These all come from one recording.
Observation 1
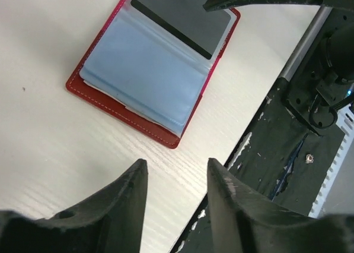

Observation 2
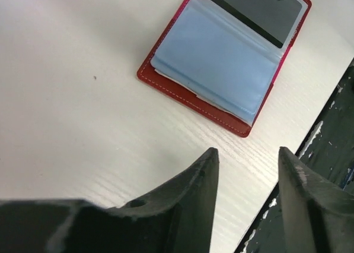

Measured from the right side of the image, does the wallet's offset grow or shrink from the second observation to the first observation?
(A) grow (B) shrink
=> (A) grow
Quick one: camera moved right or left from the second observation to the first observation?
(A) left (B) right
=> (B) right
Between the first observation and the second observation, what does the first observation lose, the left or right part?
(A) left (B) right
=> (A) left
